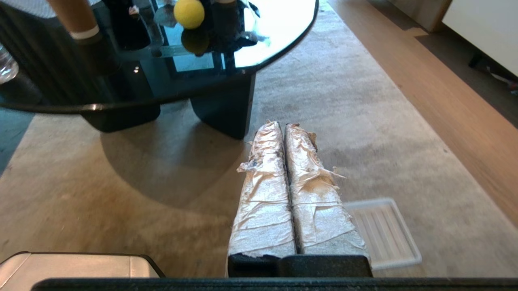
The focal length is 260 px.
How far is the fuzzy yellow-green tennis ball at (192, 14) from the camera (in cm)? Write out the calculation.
True size ≈ 6.6 cm
Edges: (173, 14), (204, 14)
Size in pixels = 204 − 173 = 31 px
Depth = focal length × true size / size in pixels = 260 × 6.6 / 31 = 55.4 cm
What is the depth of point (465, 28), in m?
1.176
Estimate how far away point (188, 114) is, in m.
1.038
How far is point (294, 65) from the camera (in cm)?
124.2
